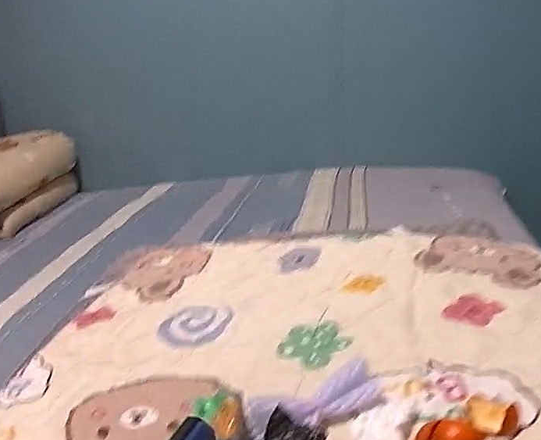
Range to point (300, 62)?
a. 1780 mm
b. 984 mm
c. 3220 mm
a

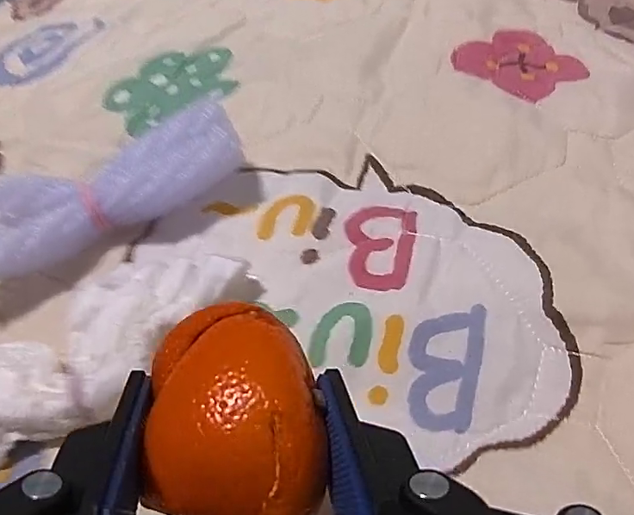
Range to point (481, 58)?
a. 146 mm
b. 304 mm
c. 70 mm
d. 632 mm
b

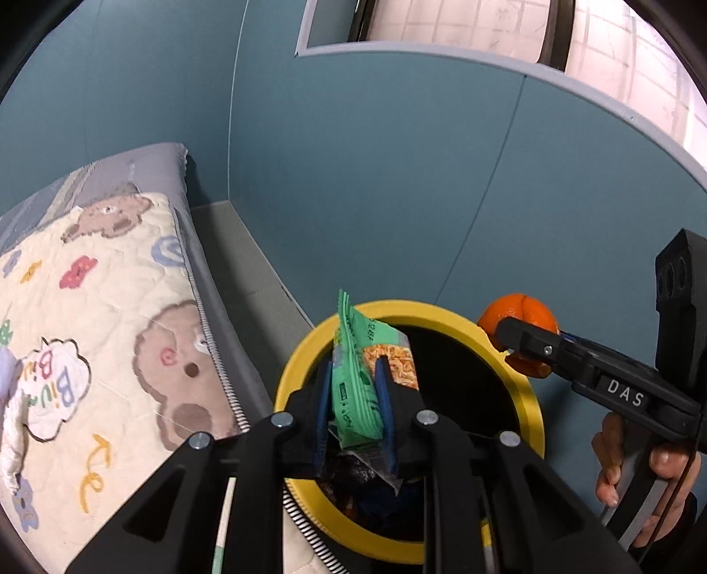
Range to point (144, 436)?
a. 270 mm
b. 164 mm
b

